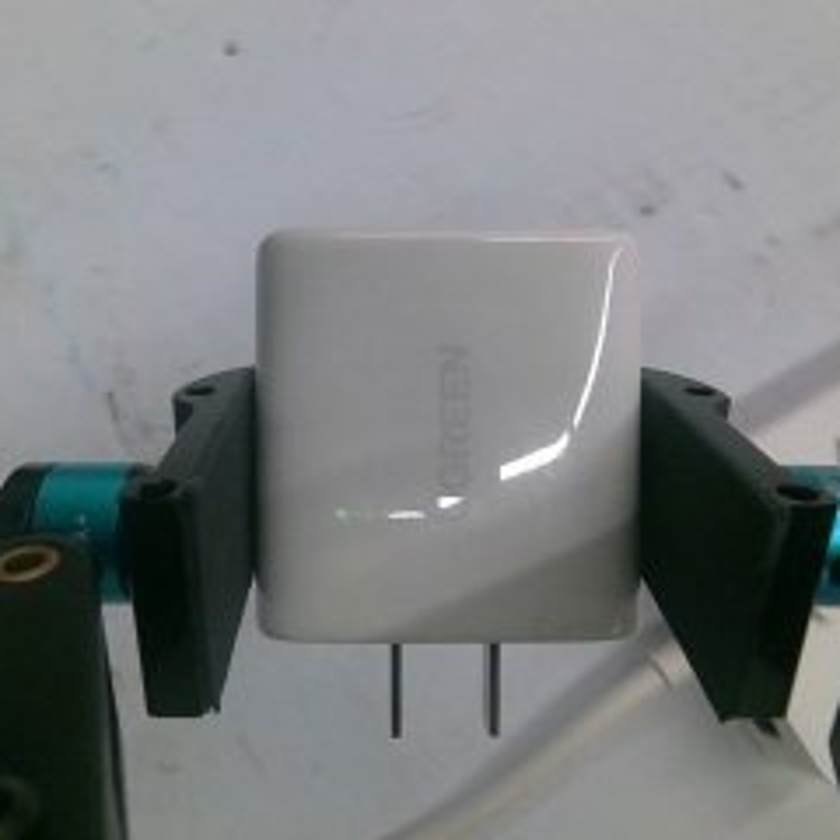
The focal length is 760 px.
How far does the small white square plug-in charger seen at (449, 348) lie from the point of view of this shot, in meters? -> 0.095
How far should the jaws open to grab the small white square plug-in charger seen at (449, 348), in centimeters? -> 4.8
